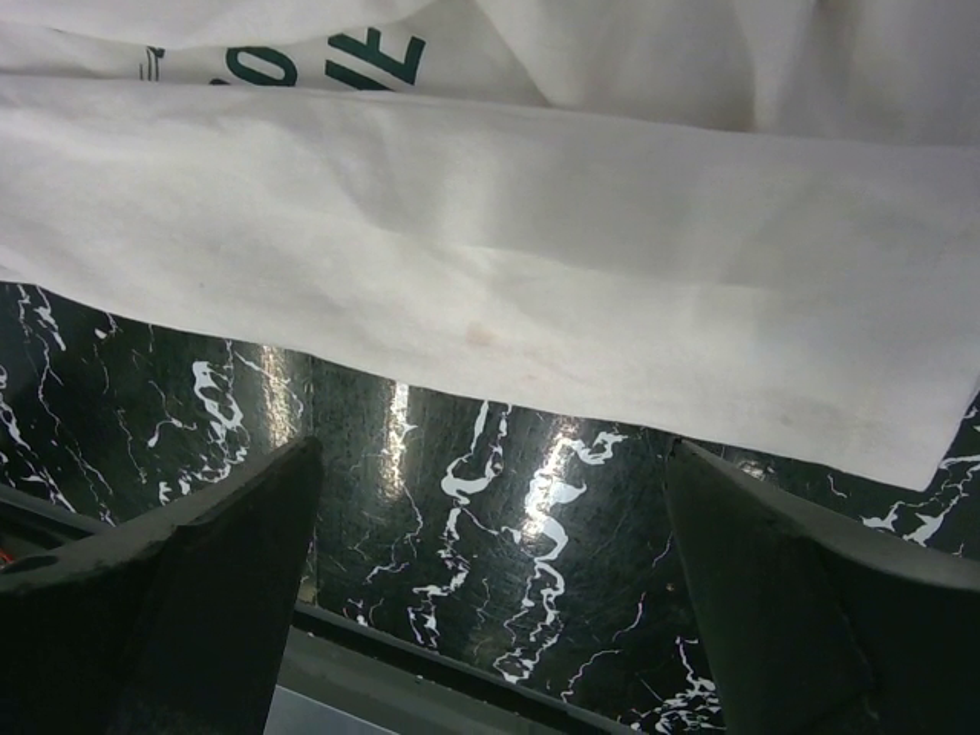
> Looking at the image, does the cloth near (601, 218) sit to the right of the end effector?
Yes.
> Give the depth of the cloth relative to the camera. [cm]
From where the picture was taken, the cloth is about 14.4 centimetres away.
